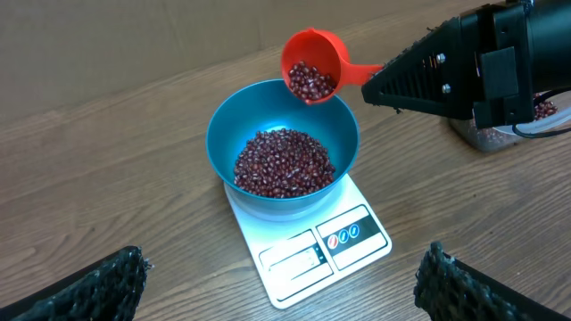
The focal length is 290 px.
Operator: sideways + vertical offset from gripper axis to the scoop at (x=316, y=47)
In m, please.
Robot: 0.028 metres to the right / 0.048 metres up
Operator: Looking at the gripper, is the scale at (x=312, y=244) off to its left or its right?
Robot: right
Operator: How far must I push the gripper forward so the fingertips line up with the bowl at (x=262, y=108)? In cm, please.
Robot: 30.0 centimetres
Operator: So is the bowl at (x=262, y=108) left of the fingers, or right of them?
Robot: left
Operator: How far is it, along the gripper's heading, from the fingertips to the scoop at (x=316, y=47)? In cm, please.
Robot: 22.1 centimetres
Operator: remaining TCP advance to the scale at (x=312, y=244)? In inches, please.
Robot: 7.3 inches
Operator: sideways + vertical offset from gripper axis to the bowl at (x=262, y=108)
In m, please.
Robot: 0.031 metres to the left / 0.033 metres down
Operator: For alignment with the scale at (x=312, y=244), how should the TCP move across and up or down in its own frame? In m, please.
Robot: 0.030 metres to the right / 0.159 metres down
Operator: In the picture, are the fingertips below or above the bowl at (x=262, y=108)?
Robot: below
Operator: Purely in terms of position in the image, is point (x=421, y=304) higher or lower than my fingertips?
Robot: lower
